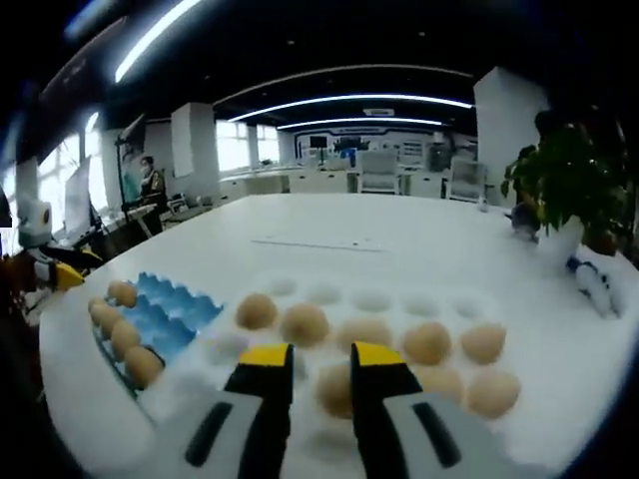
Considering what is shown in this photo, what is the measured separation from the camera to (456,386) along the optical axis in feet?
0.295

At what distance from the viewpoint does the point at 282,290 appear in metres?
0.236

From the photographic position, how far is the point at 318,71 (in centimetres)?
284.6

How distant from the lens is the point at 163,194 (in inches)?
77.33

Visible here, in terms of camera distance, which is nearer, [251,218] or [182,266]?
[182,266]

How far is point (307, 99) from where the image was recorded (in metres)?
4.158

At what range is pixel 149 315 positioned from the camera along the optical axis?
0.182 meters

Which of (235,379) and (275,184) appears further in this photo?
(275,184)

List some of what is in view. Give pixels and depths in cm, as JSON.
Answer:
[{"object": "white tray", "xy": [467, 307], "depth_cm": 18.6}, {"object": "egg", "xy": [333, 387], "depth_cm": 11.1}]

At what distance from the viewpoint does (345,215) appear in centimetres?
63.4

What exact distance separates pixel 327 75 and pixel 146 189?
3715 mm

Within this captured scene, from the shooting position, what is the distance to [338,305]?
0.208 meters

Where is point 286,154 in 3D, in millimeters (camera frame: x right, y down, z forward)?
(-1179, -3009, 6255)

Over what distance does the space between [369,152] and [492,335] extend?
2.421 meters

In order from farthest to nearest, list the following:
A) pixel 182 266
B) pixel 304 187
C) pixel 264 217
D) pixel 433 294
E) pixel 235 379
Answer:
pixel 304 187 → pixel 264 217 → pixel 182 266 → pixel 433 294 → pixel 235 379

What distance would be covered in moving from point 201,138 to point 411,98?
4.759 metres

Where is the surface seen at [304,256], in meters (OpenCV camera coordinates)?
(-0.033, 0.018, 0.379)

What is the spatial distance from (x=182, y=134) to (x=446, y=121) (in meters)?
7.100
